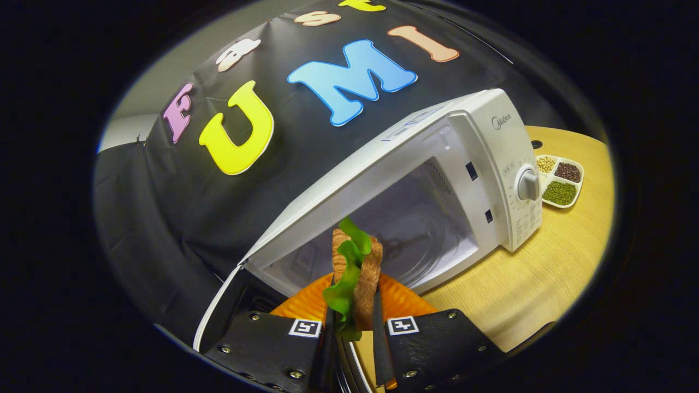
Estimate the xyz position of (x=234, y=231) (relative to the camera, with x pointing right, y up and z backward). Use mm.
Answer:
(-448, -139, -547)

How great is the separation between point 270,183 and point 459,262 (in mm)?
526

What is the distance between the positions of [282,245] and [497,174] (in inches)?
9.54

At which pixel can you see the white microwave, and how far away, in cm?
[491, 164], 12.6 cm

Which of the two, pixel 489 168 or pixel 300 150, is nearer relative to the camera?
pixel 489 168

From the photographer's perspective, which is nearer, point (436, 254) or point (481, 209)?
point (481, 209)

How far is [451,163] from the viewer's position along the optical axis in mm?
148

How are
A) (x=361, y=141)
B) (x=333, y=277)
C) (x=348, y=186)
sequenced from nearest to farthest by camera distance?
(x=333, y=277), (x=348, y=186), (x=361, y=141)

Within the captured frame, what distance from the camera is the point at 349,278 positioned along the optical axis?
10.6 cm

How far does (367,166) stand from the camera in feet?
0.481

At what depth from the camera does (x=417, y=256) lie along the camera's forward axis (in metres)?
0.263

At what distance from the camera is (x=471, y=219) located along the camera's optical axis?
0.178 metres

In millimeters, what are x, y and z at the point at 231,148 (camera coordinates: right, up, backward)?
(-402, 195, -460)

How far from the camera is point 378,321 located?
6.9 cm

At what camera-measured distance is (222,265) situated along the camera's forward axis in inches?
22.64

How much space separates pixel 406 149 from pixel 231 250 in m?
0.749

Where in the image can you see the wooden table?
[546, 262]

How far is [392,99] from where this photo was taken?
0.423 meters

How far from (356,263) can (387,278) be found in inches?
1.13
